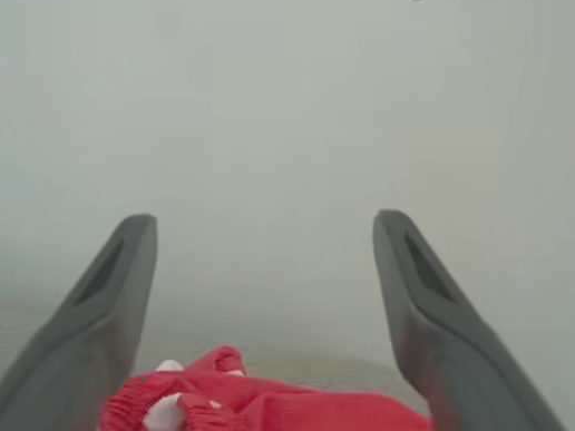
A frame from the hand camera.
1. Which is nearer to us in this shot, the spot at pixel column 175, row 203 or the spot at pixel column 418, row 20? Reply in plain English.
From the camera's viewpoint, the closer of the spot at pixel column 175, row 203 and the spot at pixel column 418, row 20 is the spot at pixel column 418, row 20.
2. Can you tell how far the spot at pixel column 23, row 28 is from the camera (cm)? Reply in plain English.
The spot at pixel column 23, row 28 has a depth from the camera of 34.3 cm.
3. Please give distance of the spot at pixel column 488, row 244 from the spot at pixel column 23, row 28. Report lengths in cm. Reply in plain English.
As the crow flies, the spot at pixel column 488, row 244 to the spot at pixel column 23, row 28 is 37.8 cm.
